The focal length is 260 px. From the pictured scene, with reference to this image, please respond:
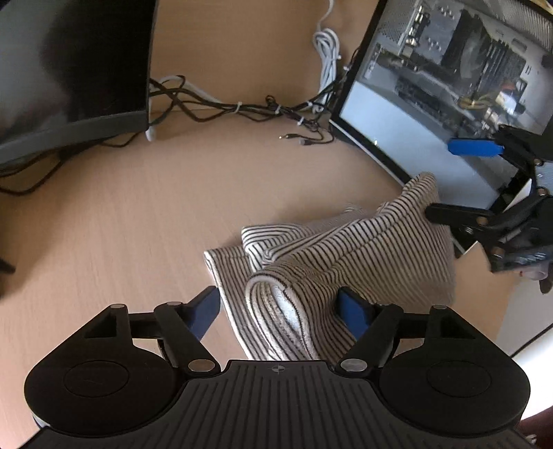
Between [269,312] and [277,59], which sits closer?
[269,312]

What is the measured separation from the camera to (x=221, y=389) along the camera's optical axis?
5.2cm

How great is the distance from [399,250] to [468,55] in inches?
12.80

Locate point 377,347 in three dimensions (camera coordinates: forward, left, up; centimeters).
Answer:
(7.0, -3.1, -3.7)

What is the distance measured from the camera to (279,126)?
424mm

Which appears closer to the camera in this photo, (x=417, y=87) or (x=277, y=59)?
(x=417, y=87)

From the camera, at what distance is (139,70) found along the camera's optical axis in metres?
0.15

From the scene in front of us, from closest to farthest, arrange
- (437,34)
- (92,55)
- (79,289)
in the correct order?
(92,55), (79,289), (437,34)

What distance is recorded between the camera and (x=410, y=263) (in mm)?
166

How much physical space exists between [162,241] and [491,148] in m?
0.31

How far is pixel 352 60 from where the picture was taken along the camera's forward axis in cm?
40.9

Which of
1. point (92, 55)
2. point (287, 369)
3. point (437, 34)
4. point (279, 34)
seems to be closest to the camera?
point (287, 369)

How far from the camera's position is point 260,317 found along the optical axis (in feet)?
0.46

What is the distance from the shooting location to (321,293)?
136 millimetres

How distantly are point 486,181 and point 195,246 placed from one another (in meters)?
0.36

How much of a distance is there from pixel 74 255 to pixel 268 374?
206 millimetres

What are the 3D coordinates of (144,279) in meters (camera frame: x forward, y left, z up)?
(0.185, 0.103, -0.042)

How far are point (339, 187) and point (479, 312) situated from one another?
27.3cm

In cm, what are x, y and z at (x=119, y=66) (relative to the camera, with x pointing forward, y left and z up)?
(13.4, 11.0, 11.2)

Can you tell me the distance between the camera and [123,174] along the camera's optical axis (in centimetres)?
25.3

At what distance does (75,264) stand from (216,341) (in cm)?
13.6

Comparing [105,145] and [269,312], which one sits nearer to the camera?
[269,312]

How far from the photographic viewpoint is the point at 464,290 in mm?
282
